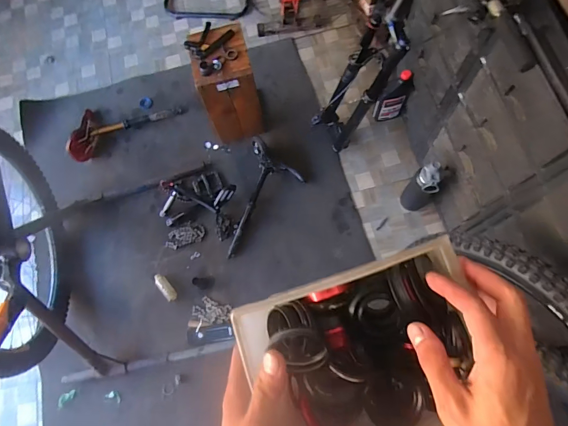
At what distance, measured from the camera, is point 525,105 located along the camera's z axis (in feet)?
2.736

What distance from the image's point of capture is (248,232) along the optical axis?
1.445 m

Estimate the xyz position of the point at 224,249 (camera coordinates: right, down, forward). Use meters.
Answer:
(-0.228, 0.142, 1.433)

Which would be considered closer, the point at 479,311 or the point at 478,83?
the point at 479,311

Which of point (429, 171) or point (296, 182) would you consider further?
point (296, 182)

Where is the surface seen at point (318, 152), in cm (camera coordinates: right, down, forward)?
(14.0, -24.4, 150.0)

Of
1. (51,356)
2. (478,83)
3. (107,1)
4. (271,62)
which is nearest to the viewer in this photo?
(478,83)

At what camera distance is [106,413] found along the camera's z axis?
4.321ft

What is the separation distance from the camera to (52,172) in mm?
1475

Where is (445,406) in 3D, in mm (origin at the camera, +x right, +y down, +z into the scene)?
(115, 138, 265)

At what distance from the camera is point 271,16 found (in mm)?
1706

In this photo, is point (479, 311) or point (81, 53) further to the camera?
point (81, 53)

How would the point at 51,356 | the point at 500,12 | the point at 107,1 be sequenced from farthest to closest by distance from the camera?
the point at 107,1 → the point at 51,356 → the point at 500,12

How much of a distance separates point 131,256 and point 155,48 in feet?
3.322

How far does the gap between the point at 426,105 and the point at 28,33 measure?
1891mm

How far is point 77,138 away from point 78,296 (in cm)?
63.0

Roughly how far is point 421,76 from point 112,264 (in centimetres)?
134.9

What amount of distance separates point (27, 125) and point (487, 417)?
6.306 ft

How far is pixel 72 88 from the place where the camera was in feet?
5.636

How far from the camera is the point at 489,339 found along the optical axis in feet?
0.870

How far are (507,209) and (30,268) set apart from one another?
158.2cm

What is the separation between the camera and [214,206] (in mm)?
1453

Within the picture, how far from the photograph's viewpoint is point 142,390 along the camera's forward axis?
4.352 ft
